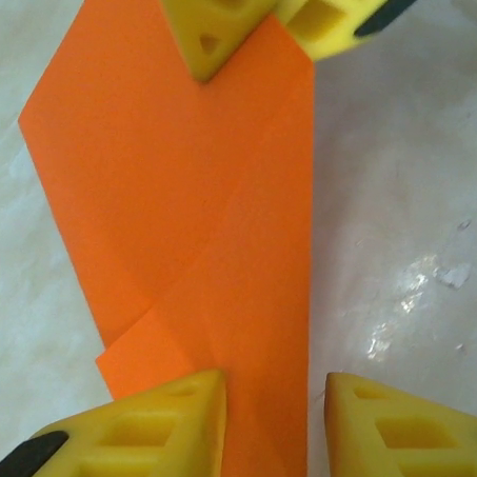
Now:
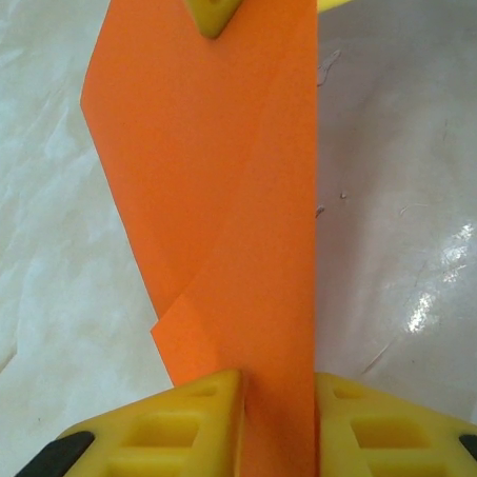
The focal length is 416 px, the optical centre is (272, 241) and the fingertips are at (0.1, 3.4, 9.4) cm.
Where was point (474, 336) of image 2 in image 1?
[421, 361]
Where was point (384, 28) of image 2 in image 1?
[345, 74]
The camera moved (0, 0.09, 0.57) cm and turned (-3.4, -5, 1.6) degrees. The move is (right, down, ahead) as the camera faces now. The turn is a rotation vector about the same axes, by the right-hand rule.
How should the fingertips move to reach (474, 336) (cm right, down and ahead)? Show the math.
In image 1: (421, 361)
Lens distortion: small, but the parallax is too slight for a reliable depth
Depth by eye ≈ 10.0 cm
Right of the camera = (x - centre x) × depth / focal length = (474 - 272) × 10.0 / 416 = 4.9 cm
Down from the camera = (y - centre y) × depth / focal length = (336 - 241) × 10.0 / 416 = 2.3 cm
From the fingertips = (right, down, depth) - fingertips = (4.9, 2.3, 10.0) - (0.1, 3.4, 9.4) = (4.8, -1.1, 0.6) cm
Between the fingers? maybe
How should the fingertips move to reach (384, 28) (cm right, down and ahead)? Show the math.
In image 1: (345, 74)
Lens distortion: small, but the parallax is too slight for a reliable depth
Depth by eye ≈ 13.4 cm
Right of the camera = (x - centre x) × depth / focal length = (384 - 272) × 13.4 / 416 = 3.6 cm
Down from the camera = (y - centre y) × depth / focal length = (28 - 241) × 13.4 / 416 = -6.9 cm
From the fingertips = (right, down, depth) - fingertips = (3.6, -6.9, 13.4) - (0.1, 3.4, 9.4) = (3.5, -10.3, 4.0) cm
Between the fingers? no
